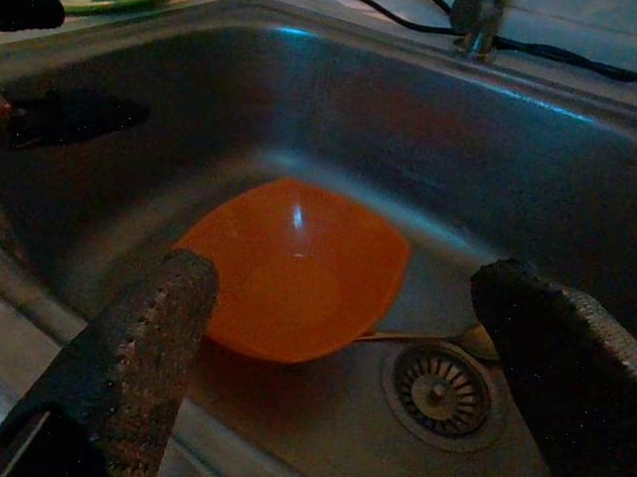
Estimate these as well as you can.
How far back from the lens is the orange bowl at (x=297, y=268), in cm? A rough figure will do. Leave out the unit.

39

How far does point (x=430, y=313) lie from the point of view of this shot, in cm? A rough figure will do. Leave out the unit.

39

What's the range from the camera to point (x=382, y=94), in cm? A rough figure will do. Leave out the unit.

39

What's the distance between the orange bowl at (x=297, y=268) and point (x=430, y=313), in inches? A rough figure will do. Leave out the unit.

5

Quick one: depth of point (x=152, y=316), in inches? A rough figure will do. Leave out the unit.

3

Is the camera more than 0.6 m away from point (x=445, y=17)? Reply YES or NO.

NO

